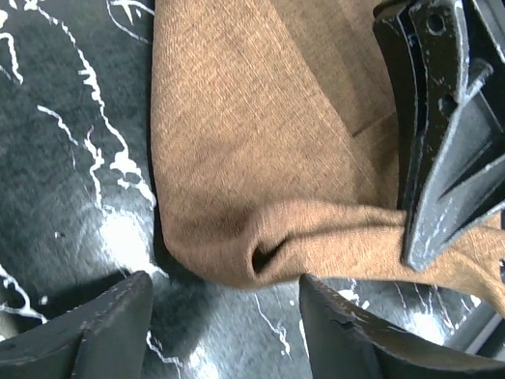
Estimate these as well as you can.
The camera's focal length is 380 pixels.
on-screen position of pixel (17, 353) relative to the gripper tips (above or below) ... Below
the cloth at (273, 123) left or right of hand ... Right
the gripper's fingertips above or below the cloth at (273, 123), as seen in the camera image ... Below
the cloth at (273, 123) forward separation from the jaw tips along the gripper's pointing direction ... 8.4 cm
